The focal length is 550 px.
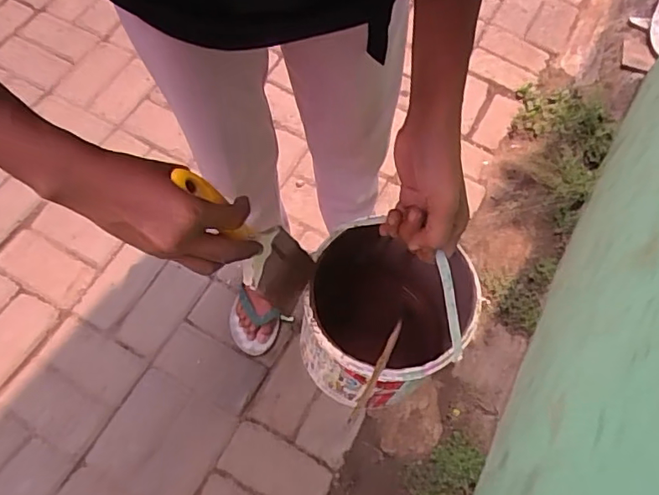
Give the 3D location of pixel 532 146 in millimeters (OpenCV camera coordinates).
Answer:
(528, -262, 1435)

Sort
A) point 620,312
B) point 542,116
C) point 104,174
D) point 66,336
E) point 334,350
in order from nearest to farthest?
point 104,174
point 334,350
point 620,312
point 66,336
point 542,116

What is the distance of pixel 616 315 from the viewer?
753 millimetres

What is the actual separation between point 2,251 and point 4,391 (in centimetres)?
33.2

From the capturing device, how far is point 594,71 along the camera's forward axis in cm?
158.4

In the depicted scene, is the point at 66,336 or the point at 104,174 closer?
the point at 104,174

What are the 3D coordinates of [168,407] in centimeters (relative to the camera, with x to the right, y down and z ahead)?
(-31.7, 31.4, 108.6)

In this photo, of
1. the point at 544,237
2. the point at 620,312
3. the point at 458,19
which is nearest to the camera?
the point at 458,19

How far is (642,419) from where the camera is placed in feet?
1.818

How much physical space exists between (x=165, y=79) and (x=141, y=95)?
875 mm

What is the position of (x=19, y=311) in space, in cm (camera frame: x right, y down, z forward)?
(-65.9, 13.6, 117.6)

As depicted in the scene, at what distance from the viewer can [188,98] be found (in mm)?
699

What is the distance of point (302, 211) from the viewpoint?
135.6 cm

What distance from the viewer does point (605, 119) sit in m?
1.419

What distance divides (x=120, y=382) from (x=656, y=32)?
5.490ft

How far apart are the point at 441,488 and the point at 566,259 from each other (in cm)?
56.8

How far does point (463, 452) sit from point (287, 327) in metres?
0.423

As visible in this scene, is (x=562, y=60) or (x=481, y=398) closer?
(x=481, y=398)

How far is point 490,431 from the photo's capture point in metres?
1.067

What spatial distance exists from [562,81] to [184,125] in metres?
1.241

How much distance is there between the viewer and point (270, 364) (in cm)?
113.0

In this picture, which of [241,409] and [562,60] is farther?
[562,60]

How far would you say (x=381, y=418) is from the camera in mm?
1098
